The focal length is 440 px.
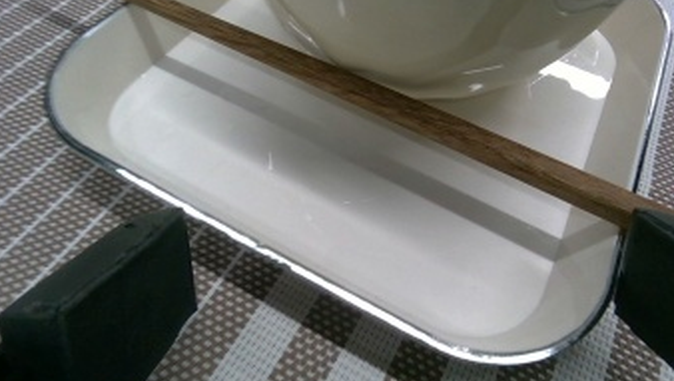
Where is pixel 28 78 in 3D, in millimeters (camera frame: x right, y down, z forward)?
(-98, -36, 145)

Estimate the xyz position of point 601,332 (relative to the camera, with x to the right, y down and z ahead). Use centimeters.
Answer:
(6.5, 3.5, 10.2)

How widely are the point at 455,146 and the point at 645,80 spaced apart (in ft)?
0.249

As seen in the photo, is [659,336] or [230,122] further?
[230,122]

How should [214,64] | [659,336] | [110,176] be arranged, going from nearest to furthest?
1. [659,336]
2. [110,176]
3. [214,64]

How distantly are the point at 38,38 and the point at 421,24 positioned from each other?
138 millimetres

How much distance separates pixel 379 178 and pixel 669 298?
0.072 metres

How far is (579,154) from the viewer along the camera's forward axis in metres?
0.127

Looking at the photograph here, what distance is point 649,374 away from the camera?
0.097 metres

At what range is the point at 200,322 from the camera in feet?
0.341

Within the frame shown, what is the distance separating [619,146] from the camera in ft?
0.387

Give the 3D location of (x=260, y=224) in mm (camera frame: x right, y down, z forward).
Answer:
(-20, 9, 116)

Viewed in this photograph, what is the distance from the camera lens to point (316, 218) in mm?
117

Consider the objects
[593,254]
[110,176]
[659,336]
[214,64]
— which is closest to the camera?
[659,336]

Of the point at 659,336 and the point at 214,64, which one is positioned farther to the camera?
the point at 214,64

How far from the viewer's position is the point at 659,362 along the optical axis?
9.8cm

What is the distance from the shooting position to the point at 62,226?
117 mm

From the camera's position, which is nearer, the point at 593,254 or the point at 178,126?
the point at 593,254

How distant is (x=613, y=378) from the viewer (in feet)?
0.317

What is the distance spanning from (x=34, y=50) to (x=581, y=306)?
0.592ft

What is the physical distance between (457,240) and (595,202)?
35 millimetres

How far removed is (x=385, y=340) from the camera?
0.102 meters

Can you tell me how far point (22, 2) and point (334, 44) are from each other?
13.1cm
